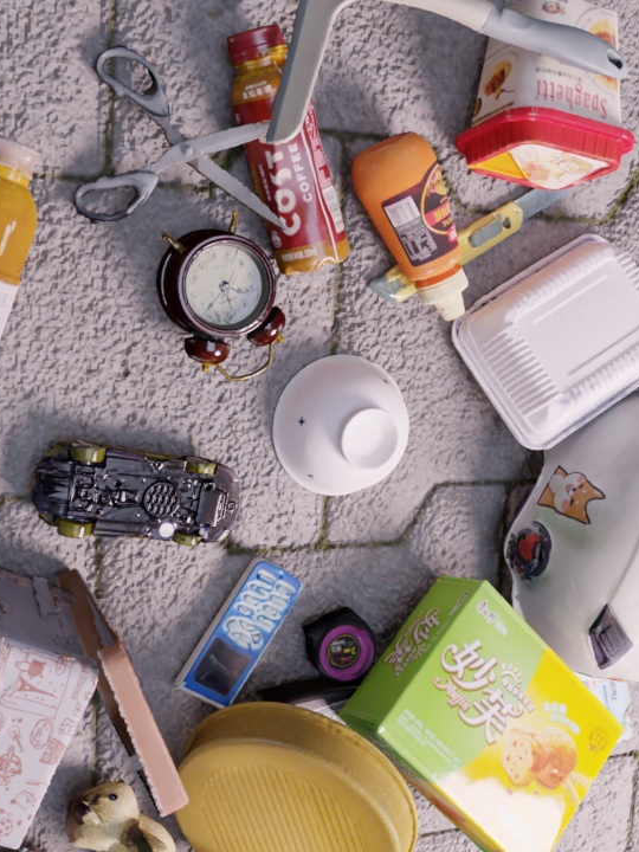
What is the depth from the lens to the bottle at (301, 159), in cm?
80.2
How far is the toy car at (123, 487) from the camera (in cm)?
81.6
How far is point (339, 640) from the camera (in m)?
0.89
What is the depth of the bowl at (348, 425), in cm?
86.6
